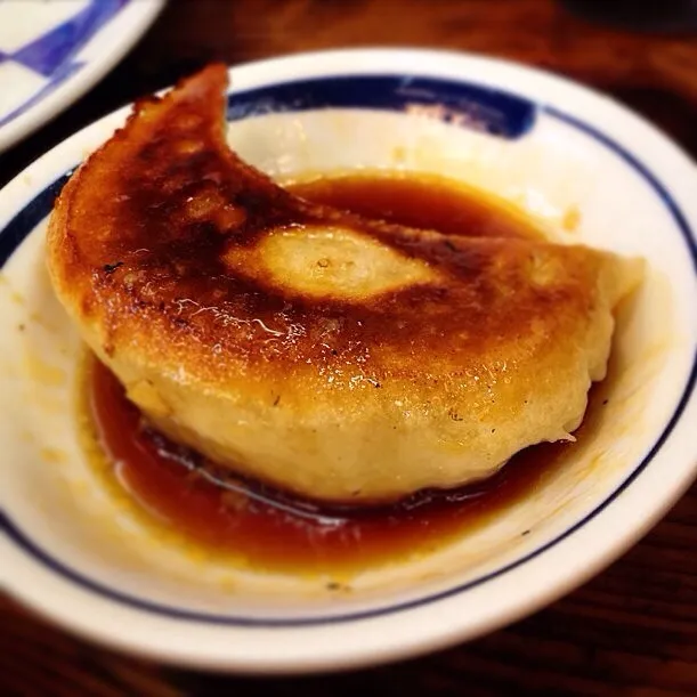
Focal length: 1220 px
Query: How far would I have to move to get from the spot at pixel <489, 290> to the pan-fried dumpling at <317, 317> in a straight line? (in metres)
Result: 0.028 metres
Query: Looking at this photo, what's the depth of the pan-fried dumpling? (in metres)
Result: 0.180 metres
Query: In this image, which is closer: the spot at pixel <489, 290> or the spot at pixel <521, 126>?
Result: the spot at pixel <489, 290>
